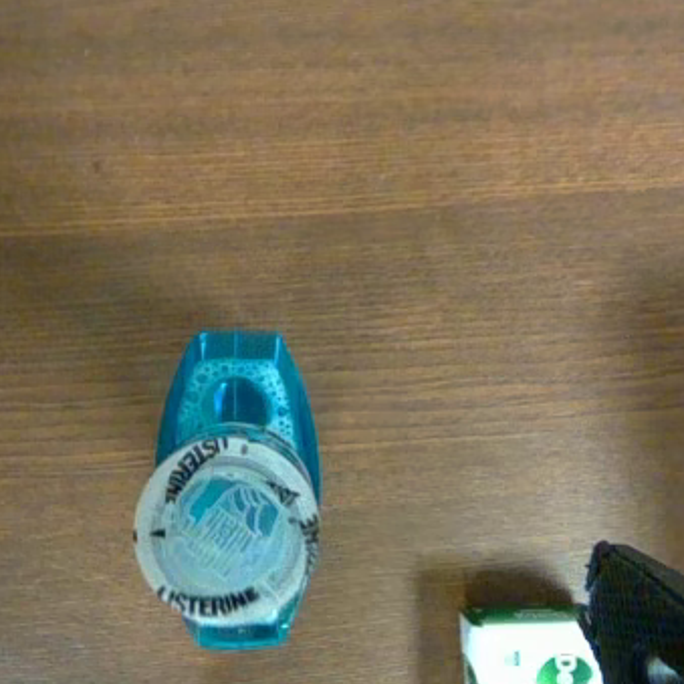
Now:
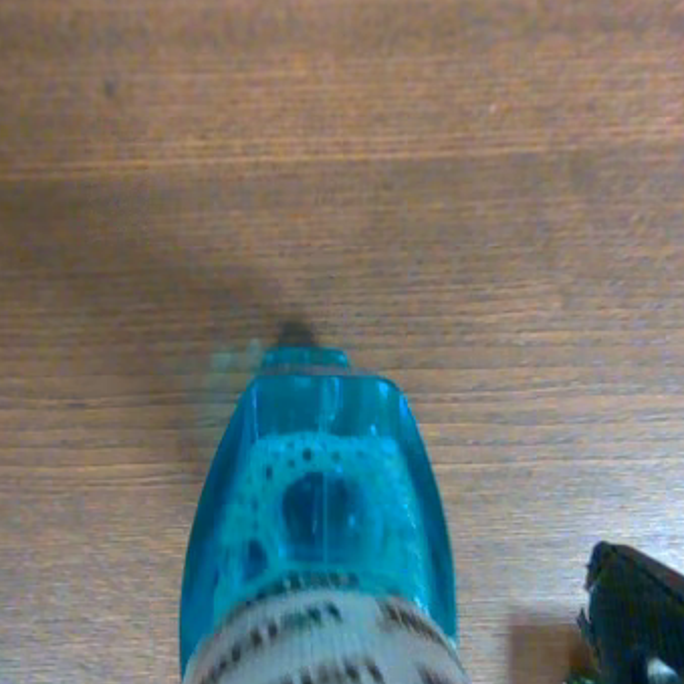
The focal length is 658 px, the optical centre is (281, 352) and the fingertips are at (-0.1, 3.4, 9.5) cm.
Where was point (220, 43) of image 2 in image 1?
[180, 133]
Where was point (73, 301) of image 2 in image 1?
[70, 326]
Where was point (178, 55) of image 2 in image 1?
[148, 142]
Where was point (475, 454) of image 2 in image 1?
[383, 435]
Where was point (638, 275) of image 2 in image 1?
[497, 295]
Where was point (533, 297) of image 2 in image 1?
[420, 314]
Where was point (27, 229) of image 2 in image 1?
[35, 272]
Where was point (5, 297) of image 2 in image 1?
[16, 325]
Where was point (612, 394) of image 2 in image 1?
[484, 385]
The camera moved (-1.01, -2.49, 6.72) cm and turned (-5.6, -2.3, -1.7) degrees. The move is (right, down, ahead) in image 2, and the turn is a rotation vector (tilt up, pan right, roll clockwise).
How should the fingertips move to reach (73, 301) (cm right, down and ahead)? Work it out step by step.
In image 1: (70, 326)
Lens distortion: small
With the camera's turn undone = (70, 326) rotated by (5.6, 2.3, 1.7) degrees = (99, 256)
Shift in y = 256 - 301 = -45 px
Pixels from centre = 256 - 352 = -96 px
Depth = (focal length · move down - pixels from centre · move ahead) / shift = (658 · (-2.49) - (-96) · 6.72) / (-45) = (-1638.42 - (-645.12)) / (-45) = -993.3 / (-45) = 22.1 cm
Right of the camera = (x - centre x) · depth / focal length = (73 - 281) · 22.1 / 658 = -7.0 cm
Down from the camera = (y - centre y) · depth / focal length = (301 - 352) · 22.1 / 658 = -1.7 cm
From the fingertips = (right, down, depth) - fingertips = (-7.0, -1.7, 22.1) - (-0.1, 3.4, 9.5) = (-6.9, -5.1, 12.6) cm
Between the fingers? no
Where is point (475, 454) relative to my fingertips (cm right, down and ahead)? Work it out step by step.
In image 1: (383, 435)
Lens distortion: small
With the camera's turn undone = (383, 435) rotated by (5.6, 2.3, 1.7) degrees = (408, 374)
Shift in y = 374 - 454 = -80 px
Pixels from centre = 374 - 352 = 22 px
Depth = (focal length · move down - pixels from centre · move ahead) / shift = (658 · (-2.49) - 22 · 6.72) / (-80) = (-1638.42 - 147.84) / (-80) = -1786.26 / (-80) = 22.3 cm
Right of the camera = (x - centre x) · depth / focal length = (475 - 281) · 22.3 / 658 = 6.6 cm
Down from the camera = (y - centre y) · depth / focal length = (454 - 352) · 22.3 / 658 = 3.5 cm
From the fingertips = (right, down, depth) - fingertips = (6.6, 3.5, 22.3) - (-0.1, 3.4, 9.5) = (6.7, 0.1, 12.8) cm
Between the fingers? no
